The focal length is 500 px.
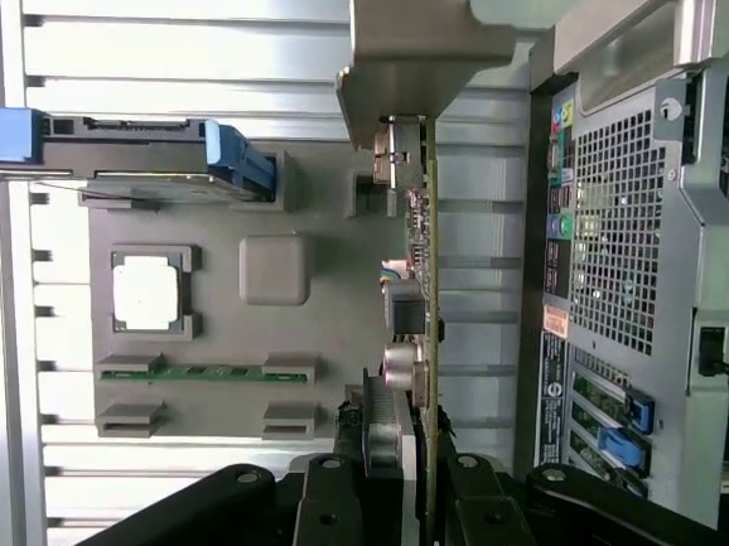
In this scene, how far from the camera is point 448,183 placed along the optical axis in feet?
1.153

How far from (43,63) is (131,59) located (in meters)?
0.061

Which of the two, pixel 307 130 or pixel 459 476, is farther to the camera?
pixel 307 130

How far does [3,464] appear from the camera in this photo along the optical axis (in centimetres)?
36.2

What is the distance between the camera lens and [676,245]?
0.202 m

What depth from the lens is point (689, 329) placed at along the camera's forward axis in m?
0.193

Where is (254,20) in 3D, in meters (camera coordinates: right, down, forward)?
(-0.076, -0.173, 0.339)

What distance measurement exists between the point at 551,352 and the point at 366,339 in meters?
0.130

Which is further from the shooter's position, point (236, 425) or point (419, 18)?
point (236, 425)

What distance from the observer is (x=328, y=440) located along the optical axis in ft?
1.183

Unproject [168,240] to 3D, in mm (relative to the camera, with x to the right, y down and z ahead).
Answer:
(-136, -23, 345)

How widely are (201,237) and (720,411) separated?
30.7 cm

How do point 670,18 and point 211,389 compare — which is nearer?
point 670,18

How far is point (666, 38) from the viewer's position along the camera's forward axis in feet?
0.671

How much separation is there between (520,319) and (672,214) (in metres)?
0.156

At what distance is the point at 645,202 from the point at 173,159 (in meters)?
0.208

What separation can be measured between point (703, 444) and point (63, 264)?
1.279 feet

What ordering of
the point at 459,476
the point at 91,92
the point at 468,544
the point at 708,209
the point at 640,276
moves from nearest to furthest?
the point at 468,544 < the point at 459,476 < the point at 708,209 < the point at 640,276 < the point at 91,92

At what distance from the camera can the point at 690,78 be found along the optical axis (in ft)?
0.650

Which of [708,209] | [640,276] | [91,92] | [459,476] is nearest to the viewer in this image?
[459,476]

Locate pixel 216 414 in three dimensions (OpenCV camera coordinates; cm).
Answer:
(-10.6, 10.1, 35.6)

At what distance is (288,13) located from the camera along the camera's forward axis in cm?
33.8

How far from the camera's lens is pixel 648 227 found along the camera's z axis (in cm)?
22.3
